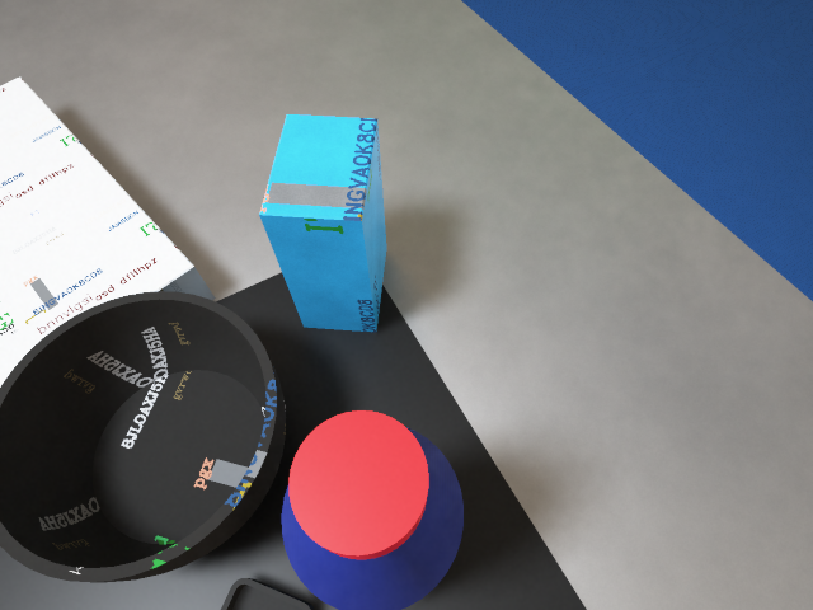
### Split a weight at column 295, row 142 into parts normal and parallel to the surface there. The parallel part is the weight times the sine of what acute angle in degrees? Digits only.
0

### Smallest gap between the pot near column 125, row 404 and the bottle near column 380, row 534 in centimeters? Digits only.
2.5

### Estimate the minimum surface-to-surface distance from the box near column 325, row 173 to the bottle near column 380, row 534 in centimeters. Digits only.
8.3

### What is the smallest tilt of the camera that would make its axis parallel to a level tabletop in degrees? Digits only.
61

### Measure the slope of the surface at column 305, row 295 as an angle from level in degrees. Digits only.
90

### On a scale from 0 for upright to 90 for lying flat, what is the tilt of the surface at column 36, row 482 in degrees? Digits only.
11

